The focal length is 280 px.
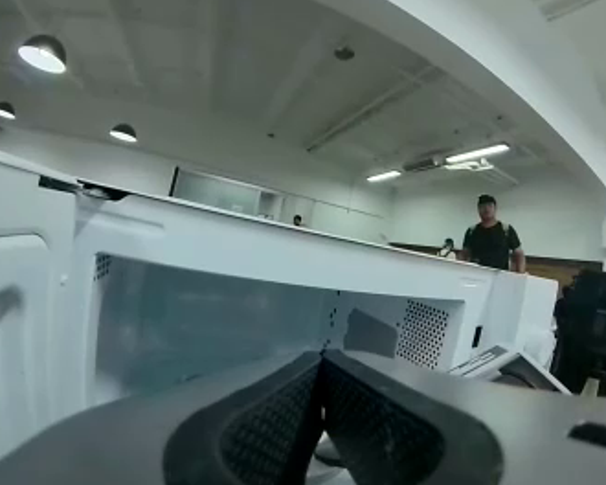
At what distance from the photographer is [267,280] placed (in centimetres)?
15.3

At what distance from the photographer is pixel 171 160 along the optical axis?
4.736 metres

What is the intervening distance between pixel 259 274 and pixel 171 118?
5497 mm

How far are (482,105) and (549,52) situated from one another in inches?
55.33

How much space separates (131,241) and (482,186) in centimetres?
561.7

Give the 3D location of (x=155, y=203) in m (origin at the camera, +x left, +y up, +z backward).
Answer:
(0.072, 0.018, -0.126)

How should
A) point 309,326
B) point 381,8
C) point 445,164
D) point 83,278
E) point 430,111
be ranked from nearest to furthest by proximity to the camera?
1. point 83,278
2. point 309,326
3. point 381,8
4. point 430,111
5. point 445,164

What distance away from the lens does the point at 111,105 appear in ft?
13.566

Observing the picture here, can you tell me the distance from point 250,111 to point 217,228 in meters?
4.867

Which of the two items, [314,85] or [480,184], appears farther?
[480,184]

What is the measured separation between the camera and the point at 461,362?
0.234 m

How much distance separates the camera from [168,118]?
177.81 inches

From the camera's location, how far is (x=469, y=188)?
4635 millimetres

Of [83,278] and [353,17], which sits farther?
[353,17]

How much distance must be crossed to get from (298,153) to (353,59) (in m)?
2.657

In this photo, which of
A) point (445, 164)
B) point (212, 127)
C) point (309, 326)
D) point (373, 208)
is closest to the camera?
point (309, 326)

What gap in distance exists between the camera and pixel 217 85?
375.1 centimetres

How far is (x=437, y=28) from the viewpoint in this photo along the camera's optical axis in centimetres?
107.3

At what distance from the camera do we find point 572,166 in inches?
76.47

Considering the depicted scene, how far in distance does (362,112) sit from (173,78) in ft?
9.824

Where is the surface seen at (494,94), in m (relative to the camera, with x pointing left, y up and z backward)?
(-1.237, 0.927, -1.398)

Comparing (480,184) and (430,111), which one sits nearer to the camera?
(430,111)

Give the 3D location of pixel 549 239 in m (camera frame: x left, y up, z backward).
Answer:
(-3.967, -0.058, -3.563)
